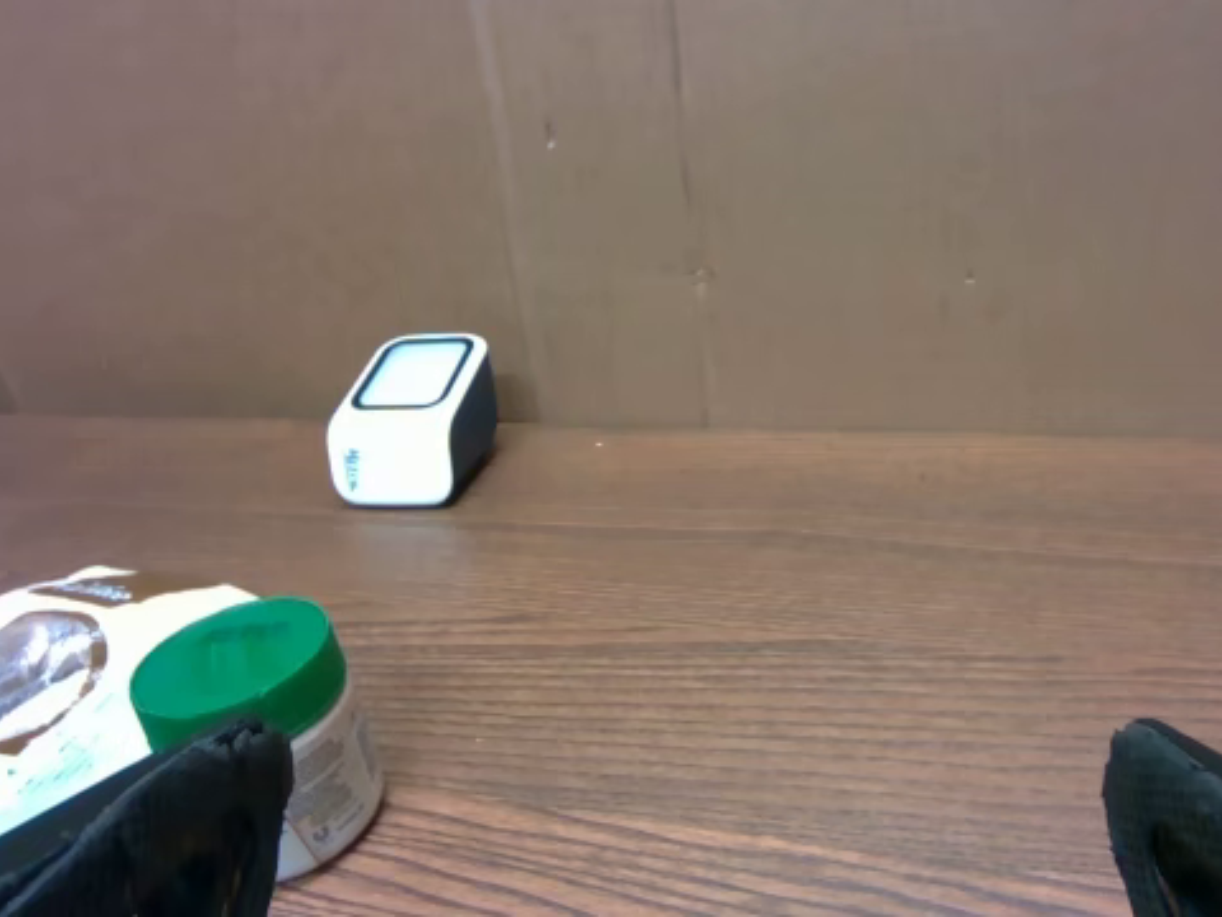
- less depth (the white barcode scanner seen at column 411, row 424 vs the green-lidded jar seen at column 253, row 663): green-lidded jar
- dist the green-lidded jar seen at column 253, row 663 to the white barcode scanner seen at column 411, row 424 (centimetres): 28.3
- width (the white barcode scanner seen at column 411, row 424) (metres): 0.111
